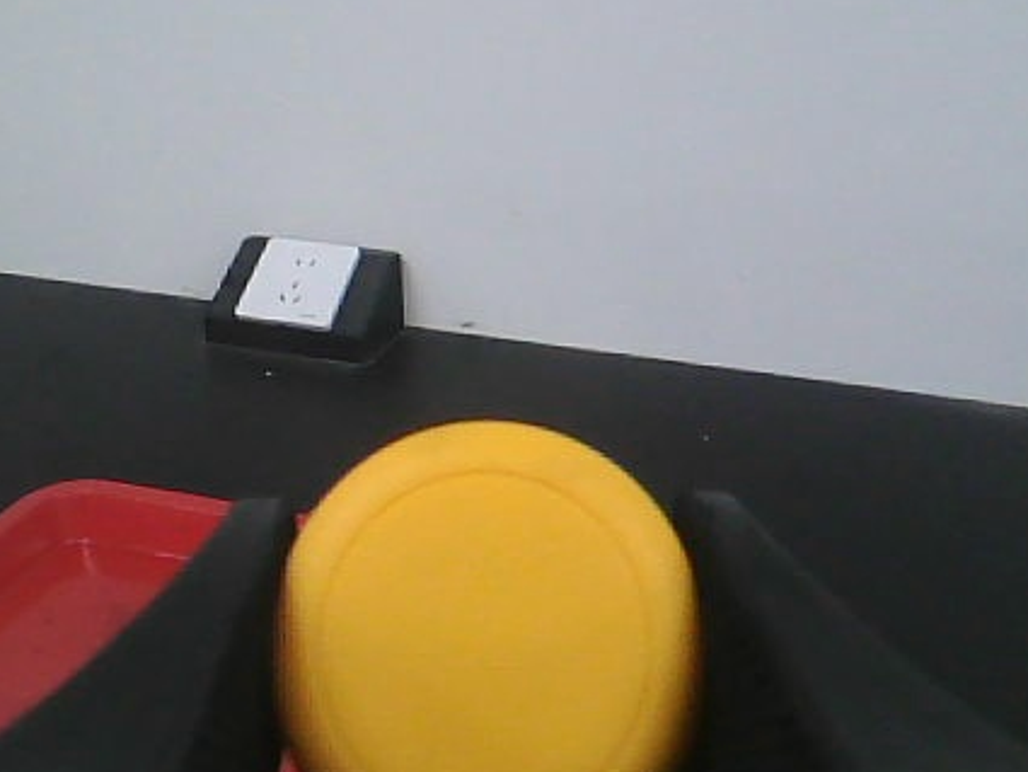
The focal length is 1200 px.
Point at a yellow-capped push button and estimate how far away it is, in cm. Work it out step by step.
Position in the image: (489, 652)
Edge pixels: (276, 654), (700, 654)
Apparent size = 700 - 276 = 424 px
Actual size ~ 3.5 cm
Depth = focal length * actual size / apparent size = 1200 * 3.5 / 424 = 9.9 cm
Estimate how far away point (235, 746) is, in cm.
8.8
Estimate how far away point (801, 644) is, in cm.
8.9
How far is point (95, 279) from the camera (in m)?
1.143
